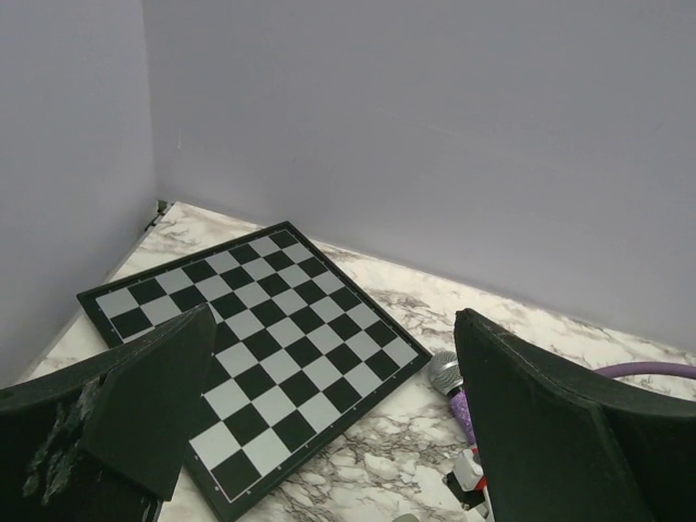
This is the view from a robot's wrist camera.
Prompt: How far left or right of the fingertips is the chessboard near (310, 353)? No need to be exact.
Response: left by 4 centimeters

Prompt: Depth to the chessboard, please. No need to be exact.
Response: 52 centimeters

